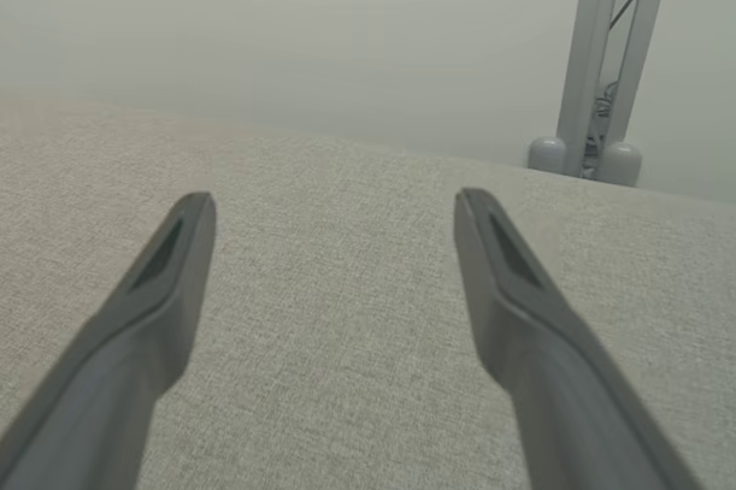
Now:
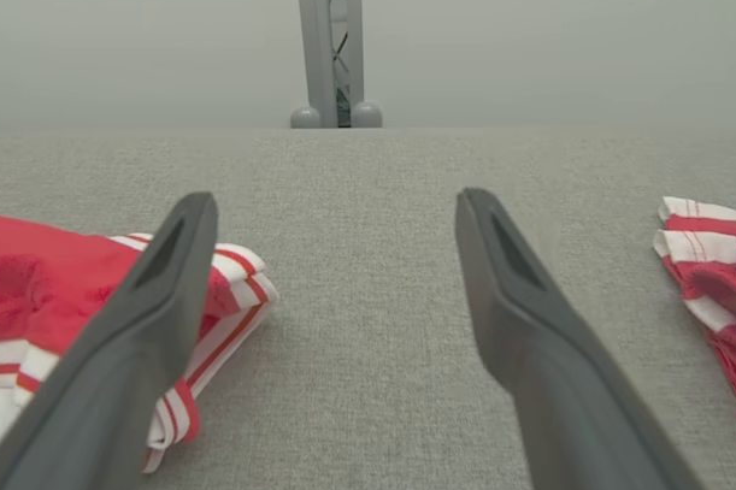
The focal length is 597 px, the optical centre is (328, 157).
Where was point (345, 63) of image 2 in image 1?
[616, 92]
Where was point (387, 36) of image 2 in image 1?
[675, 70]
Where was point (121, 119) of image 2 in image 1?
[345, 115]
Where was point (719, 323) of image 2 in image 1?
out of view
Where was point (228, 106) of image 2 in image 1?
[462, 120]
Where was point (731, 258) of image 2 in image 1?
out of view
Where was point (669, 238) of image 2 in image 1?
out of view
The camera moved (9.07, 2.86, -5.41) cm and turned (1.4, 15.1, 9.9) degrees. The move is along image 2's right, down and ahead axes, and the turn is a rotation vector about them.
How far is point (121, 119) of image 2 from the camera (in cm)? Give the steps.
Match in image 1: (345, 115)
Lens distortion: small
Corrected for the turn = (345, 115) rotated by (-1.4, -15.1, -9.9) degrees = (179, 140)
Parallax in x = 179 - 121 = 58 px
Pixels from centre = 179 - 328 = -149 px
Depth = (focal length * move right - pixels from centre * move ahead) / parallax = (597 * 9.07 - (-149) * (-5.41)) / 58 = (5414.79 - 806.09) / 58 = 4608.7 / 58 = 79.5 cm
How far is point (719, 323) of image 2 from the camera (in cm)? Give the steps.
Match in image 1: out of view, so can't triangulate
Depth by eye ≈ 24.2 cm
